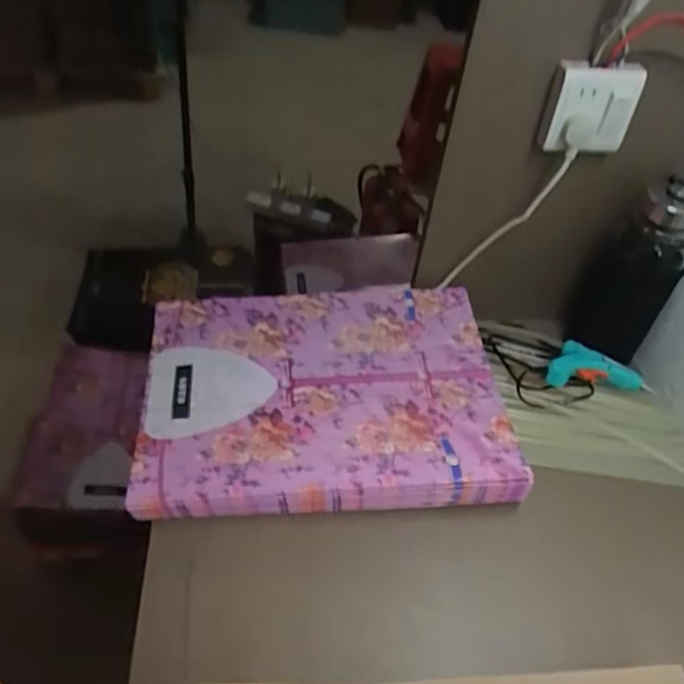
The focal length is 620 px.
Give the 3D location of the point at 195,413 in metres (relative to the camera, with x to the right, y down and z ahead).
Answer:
(-0.160, 0.078, 0.675)

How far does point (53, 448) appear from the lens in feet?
4.029

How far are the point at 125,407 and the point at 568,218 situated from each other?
40.02 inches

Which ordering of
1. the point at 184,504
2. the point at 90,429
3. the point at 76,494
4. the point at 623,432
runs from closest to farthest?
the point at 184,504 < the point at 623,432 < the point at 76,494 < the point at 90,429

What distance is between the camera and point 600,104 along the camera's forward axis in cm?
62.8

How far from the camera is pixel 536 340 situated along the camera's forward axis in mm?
826

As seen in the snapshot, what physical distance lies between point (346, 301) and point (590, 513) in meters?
0.381

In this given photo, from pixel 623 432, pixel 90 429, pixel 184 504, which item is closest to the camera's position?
pixel 184 504

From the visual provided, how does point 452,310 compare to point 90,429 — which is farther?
point 90,429

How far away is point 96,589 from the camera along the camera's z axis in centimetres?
129.2

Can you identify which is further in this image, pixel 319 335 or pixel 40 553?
pixel 40 553

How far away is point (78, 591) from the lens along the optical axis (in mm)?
1288

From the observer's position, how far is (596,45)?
0.596 meters

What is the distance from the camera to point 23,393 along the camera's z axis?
1.425 m

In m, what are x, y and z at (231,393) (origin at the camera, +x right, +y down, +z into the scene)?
(-0.124, 0.058, 0.696)

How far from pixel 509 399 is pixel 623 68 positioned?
373 mm

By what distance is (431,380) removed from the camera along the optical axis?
710mm

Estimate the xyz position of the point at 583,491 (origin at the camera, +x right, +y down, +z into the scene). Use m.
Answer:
(0.260, 0.161, 0.665)

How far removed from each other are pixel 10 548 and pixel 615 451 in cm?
117.7

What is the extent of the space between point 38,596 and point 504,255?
115.9cm

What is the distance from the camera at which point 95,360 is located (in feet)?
4.794

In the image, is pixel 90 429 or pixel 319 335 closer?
pixel 319 335

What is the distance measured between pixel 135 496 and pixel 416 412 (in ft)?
0.984
